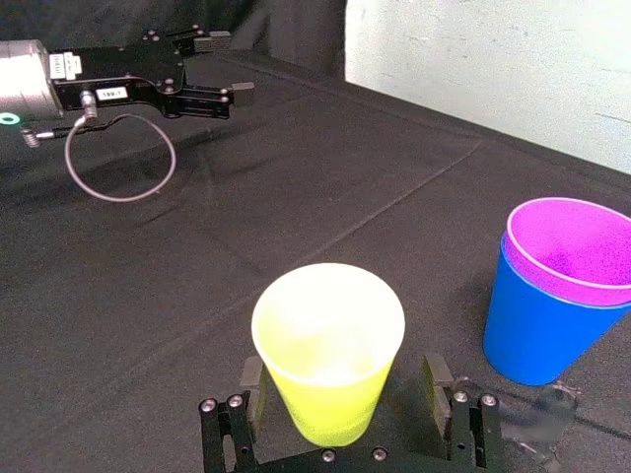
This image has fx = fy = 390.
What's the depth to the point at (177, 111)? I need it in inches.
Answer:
12.6 inches
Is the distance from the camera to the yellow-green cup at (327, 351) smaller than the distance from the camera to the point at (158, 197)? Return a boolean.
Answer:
true
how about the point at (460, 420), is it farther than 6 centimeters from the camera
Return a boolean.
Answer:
true
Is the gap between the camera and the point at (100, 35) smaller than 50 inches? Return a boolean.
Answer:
true
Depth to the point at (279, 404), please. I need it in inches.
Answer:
8.7 inches
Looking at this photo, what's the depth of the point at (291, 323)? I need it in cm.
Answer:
18.7 centimeters
